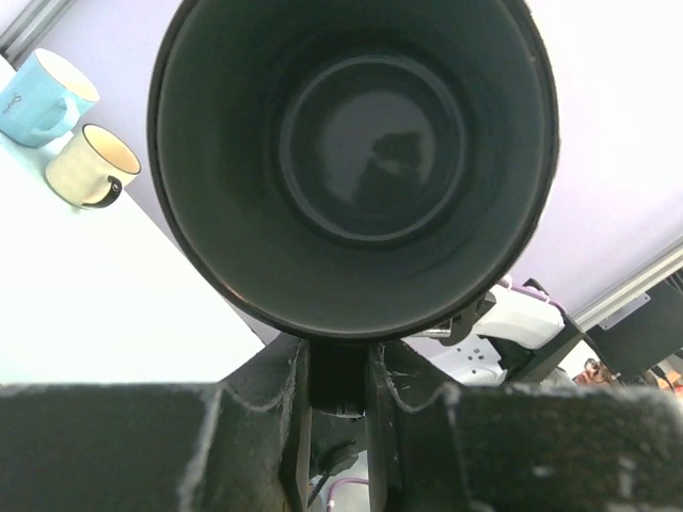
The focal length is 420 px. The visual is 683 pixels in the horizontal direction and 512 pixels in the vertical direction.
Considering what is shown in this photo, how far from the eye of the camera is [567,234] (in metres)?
0.776

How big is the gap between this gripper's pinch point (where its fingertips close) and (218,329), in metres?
0.562

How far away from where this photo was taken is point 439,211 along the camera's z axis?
0.124 m

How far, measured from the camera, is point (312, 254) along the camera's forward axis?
0.410ft

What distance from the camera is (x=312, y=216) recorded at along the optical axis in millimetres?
133

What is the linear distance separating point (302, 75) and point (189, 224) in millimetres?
58

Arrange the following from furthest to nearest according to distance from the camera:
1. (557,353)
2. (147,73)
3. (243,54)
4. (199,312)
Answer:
(147,73), (199,312), (557,353), (243,54)

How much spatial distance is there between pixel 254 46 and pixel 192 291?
0.619m

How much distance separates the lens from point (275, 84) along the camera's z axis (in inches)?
4.76

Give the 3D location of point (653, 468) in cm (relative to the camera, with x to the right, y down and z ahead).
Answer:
(2.2, 1.5, 2.9)

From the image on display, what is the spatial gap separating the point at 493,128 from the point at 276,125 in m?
0.064

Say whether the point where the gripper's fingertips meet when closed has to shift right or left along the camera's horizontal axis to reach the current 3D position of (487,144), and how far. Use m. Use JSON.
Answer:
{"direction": "right", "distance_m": 0.039}

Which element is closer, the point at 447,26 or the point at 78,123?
the point at 447,26

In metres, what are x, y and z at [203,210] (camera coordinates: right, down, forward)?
(-0.036, -0.012, 0.105)

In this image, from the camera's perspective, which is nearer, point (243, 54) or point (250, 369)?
point (250, 369)

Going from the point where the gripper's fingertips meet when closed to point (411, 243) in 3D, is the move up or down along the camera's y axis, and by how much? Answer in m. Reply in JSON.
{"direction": "up", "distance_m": 0.022}

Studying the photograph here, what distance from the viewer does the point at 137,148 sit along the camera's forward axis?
762 millimetres

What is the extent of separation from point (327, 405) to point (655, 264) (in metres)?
0.877

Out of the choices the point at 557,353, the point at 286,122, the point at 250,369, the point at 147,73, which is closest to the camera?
the point at 250,369

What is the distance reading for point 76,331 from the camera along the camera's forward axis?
0.436 m

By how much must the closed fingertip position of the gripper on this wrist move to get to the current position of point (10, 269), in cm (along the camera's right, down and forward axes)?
(-33.9, -0.8, 27.0)

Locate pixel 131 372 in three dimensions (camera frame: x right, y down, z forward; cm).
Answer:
(-23.7, 12.6, 46.0)

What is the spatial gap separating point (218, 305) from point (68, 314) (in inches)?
11.17

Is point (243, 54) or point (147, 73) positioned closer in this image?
point (243, 54)

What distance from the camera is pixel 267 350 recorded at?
0.098 m

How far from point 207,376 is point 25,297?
23.5 cm

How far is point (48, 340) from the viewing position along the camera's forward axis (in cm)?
40.1
